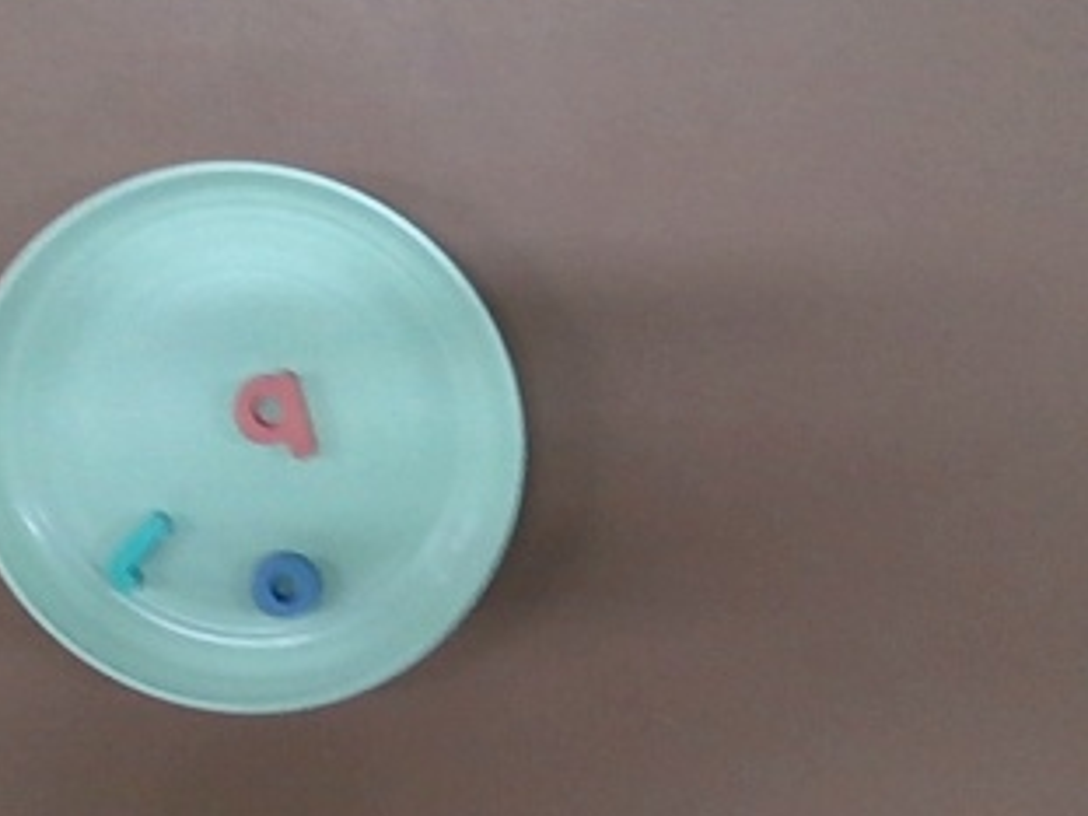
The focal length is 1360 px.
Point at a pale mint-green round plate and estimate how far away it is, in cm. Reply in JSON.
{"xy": [211, 274], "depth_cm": 48.2}
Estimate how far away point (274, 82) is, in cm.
47.0
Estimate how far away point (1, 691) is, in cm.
52.7
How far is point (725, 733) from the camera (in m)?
0.517
